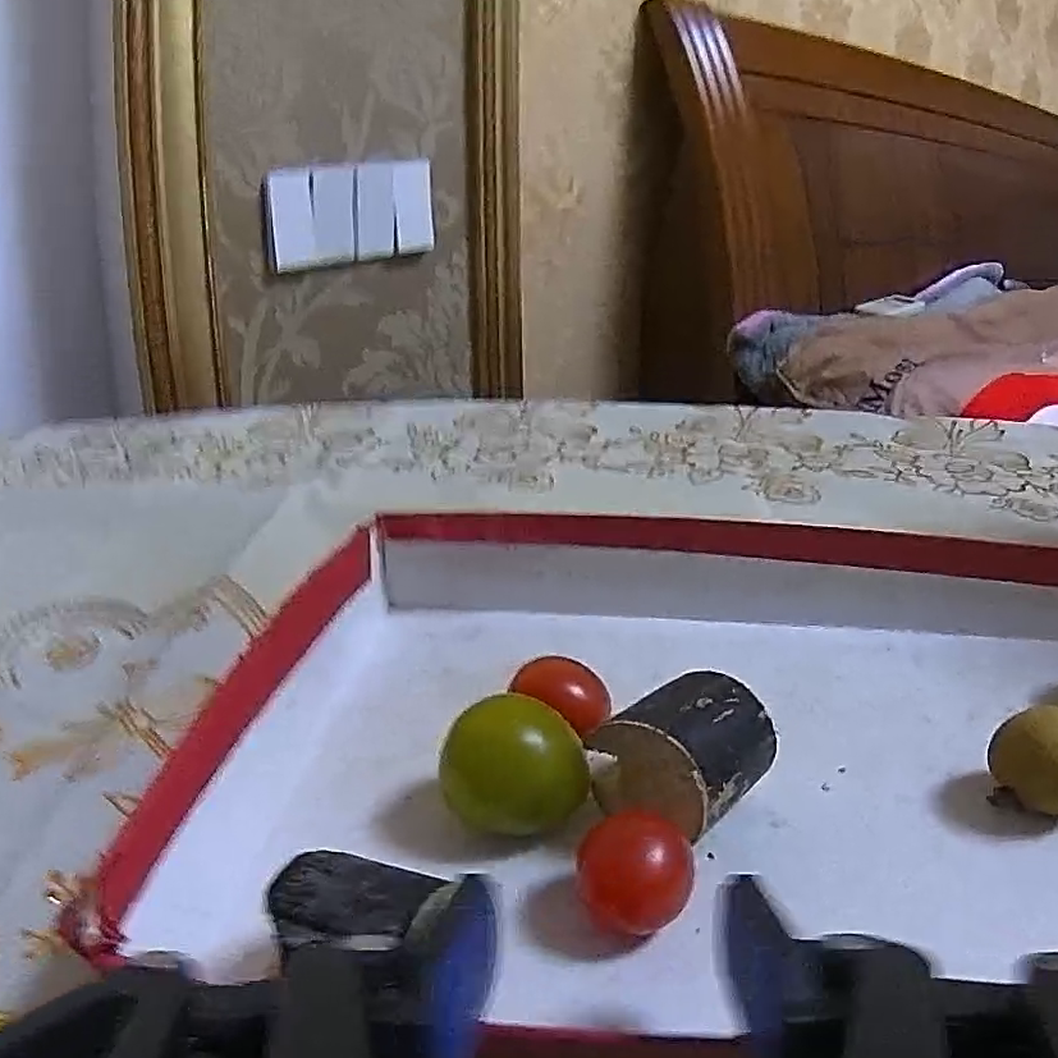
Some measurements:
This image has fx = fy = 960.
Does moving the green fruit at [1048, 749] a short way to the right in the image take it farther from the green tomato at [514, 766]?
yes
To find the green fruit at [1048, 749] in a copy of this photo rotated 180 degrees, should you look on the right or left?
left
